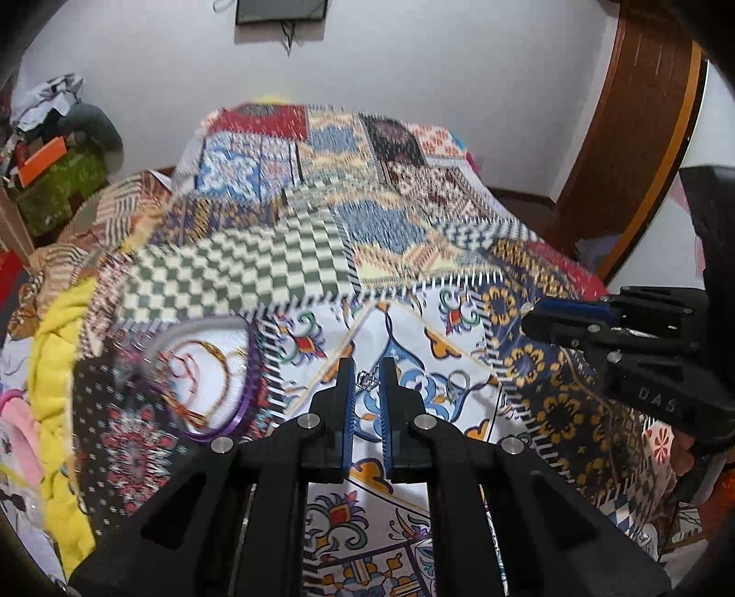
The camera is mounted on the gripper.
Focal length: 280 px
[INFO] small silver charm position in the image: (368, 379)
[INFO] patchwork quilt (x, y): (321, 256)
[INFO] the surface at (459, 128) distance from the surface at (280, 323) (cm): 164.1
